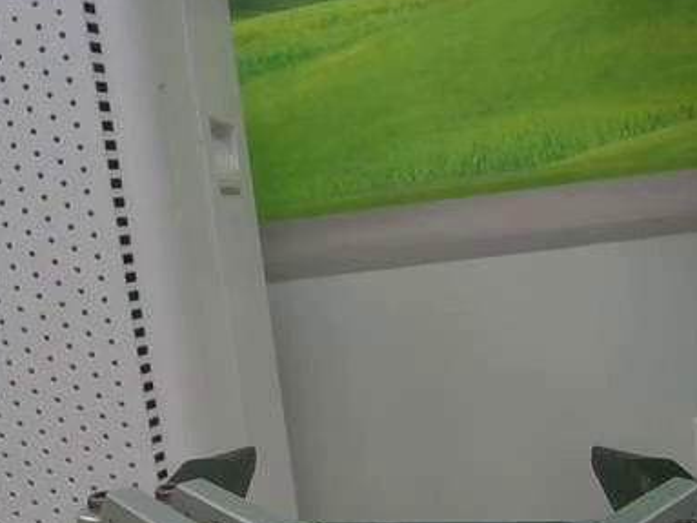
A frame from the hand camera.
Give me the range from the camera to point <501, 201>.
About 0.970 meters from the camera.

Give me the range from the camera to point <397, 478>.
About 1.025 meters from the camera.

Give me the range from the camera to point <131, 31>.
About 0.551 meters from the camera.

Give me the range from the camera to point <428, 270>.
About 0.992 meters from the camera.

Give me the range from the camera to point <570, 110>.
About 0.947 meters from the camera.

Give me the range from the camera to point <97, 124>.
About 0.533 meters from the camera.

